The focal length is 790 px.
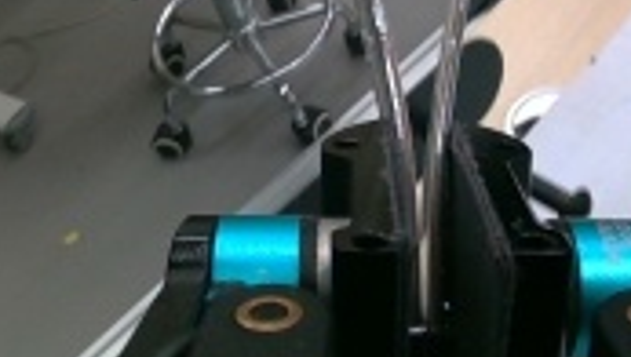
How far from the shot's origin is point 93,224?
1307 mm

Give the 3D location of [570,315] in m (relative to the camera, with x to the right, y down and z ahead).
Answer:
(0.026, 0.014, 0.080)

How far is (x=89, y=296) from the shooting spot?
1.222 m

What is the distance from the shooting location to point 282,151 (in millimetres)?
1300

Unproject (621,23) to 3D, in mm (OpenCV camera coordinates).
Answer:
(178, -90, 452)

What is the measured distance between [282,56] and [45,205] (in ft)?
1.570

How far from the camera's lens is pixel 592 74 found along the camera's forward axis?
1.343 ft

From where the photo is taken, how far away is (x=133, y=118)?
4.713 ft

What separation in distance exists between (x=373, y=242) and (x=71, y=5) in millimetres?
1749

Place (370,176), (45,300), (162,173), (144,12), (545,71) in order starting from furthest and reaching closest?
(144,12)
(162,173)
(45,300)
(545,71)
(370,176)

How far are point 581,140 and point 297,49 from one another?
1.057 meters

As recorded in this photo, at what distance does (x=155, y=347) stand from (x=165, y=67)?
1325mm

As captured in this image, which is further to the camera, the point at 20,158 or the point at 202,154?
the point at 20,158

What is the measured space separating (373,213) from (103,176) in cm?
132.6

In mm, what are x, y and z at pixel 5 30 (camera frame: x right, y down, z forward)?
(-664, -318, 1708)

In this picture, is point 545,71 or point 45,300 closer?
point 545,71

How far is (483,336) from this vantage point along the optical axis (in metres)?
0.083

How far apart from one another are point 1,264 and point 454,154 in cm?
131.5

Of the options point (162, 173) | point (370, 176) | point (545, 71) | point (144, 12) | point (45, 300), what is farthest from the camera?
point (144, 12)

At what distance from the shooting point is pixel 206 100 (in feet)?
4.656

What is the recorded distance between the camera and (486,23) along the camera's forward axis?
18.86 inches

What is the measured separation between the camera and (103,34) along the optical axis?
161.1 cm

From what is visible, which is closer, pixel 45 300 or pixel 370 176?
pixel 370 176
